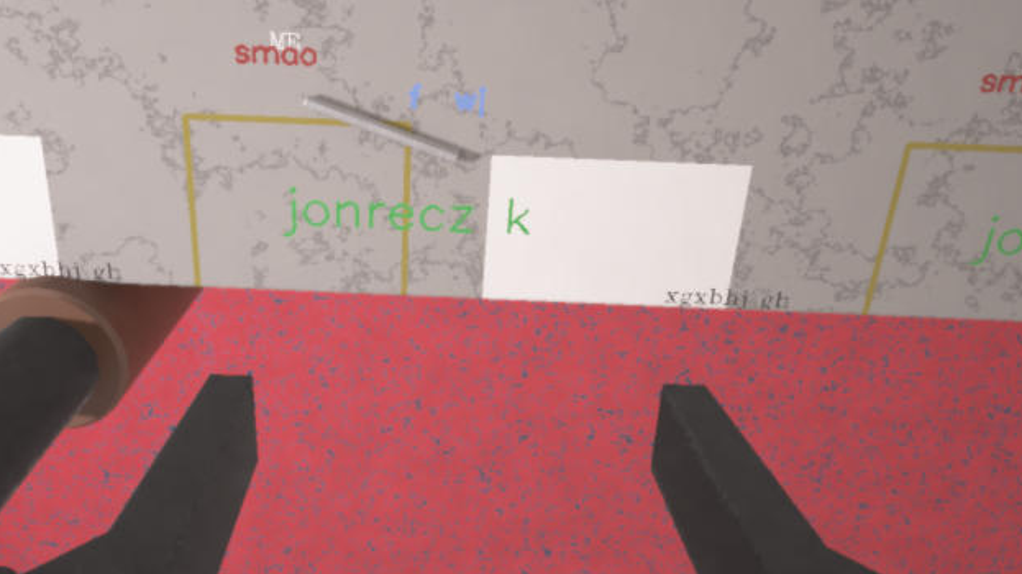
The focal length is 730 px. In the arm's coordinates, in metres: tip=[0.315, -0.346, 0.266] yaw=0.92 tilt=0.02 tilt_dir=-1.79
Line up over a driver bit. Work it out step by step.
Driver bit: pixel (381, 128)
Going straight down, the gripper lands at: (448, 120)
Error right in the image ~ -0.033 m
Error up in the image ~ -0.004 m
Image right, in the arm's axes = (cos(yaw), sin(yaw)) = (cos(0.92), sin(0.92)) = (0.606, 0.796)
Image up, in the arm's axes = (-sin(yaw), cos(yaw)) = (-0.796, 0.606)
Move = error right * image right + error up * image up = -0.033 * (0.606, 0.796) + (-0.004) * (-0.796, 0.606) = (-0.017, -0.029) m
Goal = tip + move = (0.315, -0.346) + (-0.017, -0.029) = (0.298, -0.375) m
Length of the move = sqrt((-0.017)**2 + (-0.029)**2) = 0.034 m
Lined up before moving (within 0.02 m)? 0.034 >= 0.02, so no
